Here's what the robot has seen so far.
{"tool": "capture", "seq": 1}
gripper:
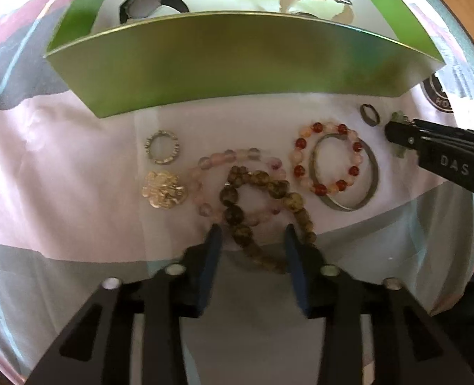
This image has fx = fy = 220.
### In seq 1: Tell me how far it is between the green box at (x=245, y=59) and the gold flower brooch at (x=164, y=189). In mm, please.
About 86 millimeters

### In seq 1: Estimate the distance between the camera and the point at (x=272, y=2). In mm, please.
About 156 millimeters

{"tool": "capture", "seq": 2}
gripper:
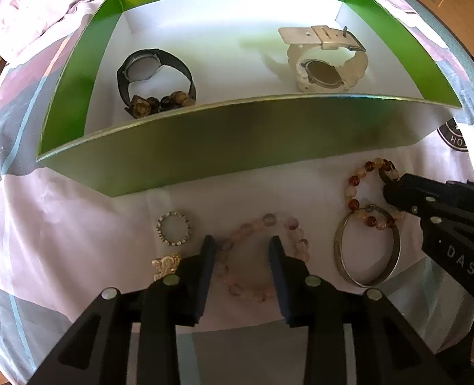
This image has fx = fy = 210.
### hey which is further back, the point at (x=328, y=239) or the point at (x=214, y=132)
The point at (x=328, y=239)

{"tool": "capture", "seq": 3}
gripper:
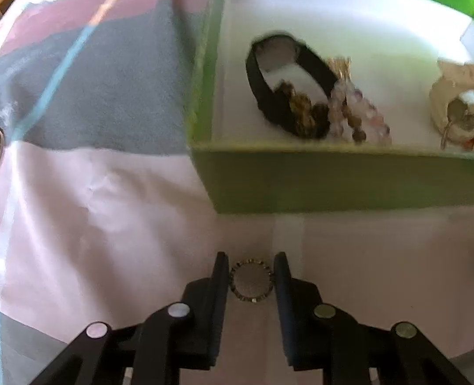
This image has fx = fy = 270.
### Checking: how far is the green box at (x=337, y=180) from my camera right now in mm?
About 98 millimeters

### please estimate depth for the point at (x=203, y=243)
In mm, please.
About 139 millimeters

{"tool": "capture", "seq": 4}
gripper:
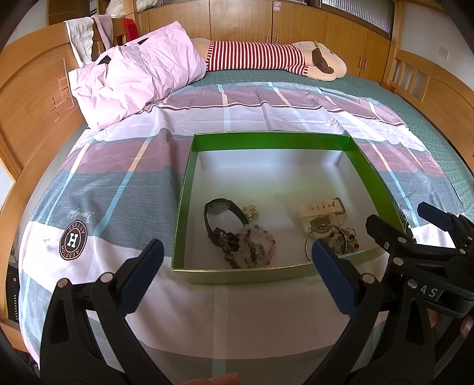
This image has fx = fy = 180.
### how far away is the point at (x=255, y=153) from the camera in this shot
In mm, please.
About 303 millimeters

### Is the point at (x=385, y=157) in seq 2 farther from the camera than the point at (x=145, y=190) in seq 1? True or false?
True

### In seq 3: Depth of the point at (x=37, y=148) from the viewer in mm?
About 164 millimeters

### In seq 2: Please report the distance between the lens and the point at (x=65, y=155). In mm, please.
About 63 millimeters

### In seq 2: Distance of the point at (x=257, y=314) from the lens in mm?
About 113 millimeters

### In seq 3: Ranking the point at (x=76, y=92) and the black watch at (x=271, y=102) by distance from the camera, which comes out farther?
The point at (x=76, y=92)

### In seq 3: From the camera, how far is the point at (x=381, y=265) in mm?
About 129 millimeters

